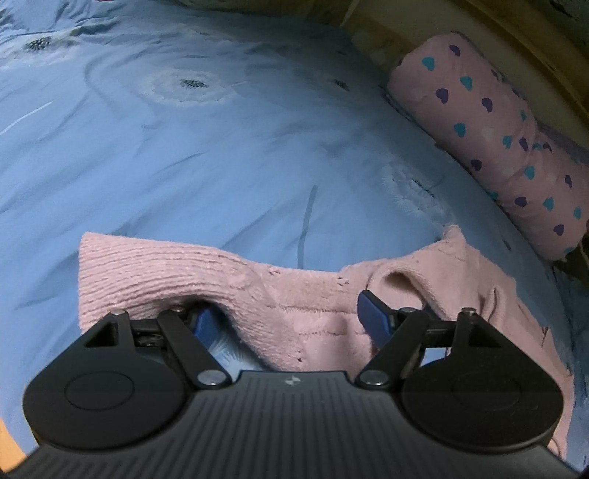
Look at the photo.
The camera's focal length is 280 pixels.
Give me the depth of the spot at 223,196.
About 218 millimetres
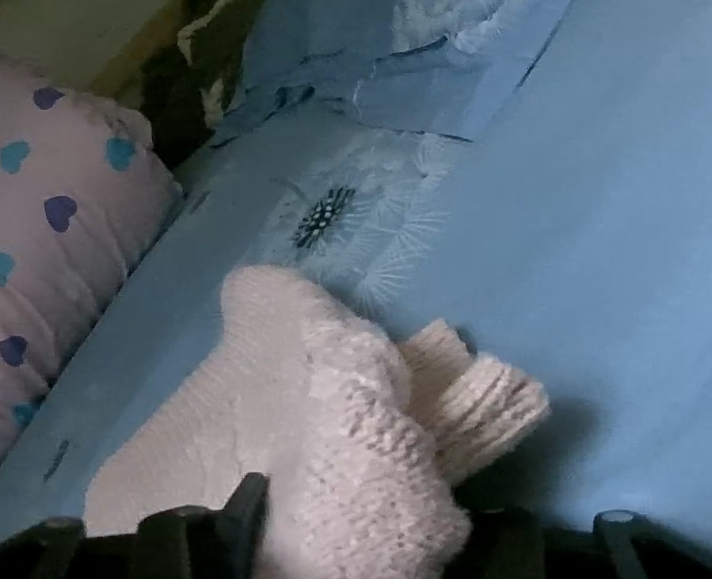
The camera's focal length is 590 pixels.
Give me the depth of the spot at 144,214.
About 698 millimetres
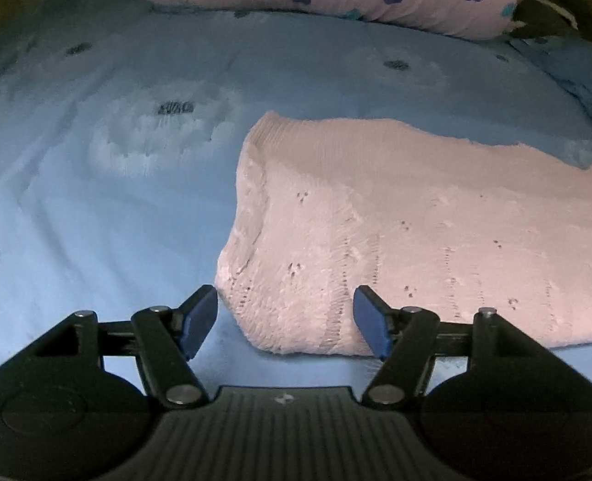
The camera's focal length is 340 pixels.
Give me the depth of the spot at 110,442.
About 46 millimetres
